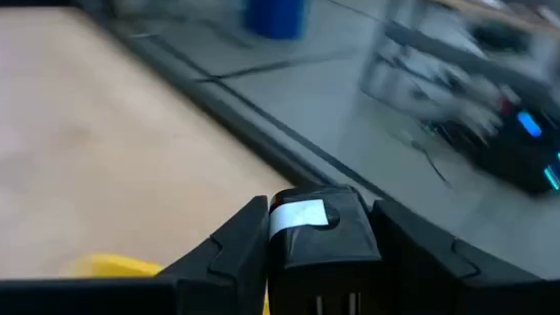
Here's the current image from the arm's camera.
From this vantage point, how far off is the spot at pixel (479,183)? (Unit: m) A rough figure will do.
Around 2.0m
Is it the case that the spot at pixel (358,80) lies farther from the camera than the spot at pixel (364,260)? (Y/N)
Y
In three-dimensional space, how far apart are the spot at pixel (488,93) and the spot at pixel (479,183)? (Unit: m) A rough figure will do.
Around 0.9m
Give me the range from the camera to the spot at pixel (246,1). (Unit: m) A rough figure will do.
Around 3.2m
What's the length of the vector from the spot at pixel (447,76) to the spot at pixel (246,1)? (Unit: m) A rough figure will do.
Around 2.0m
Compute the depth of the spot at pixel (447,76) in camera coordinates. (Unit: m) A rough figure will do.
Around 2.7m
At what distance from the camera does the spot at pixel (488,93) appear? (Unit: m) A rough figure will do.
Around 2.5m
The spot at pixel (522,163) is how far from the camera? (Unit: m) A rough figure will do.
Around 2.0m
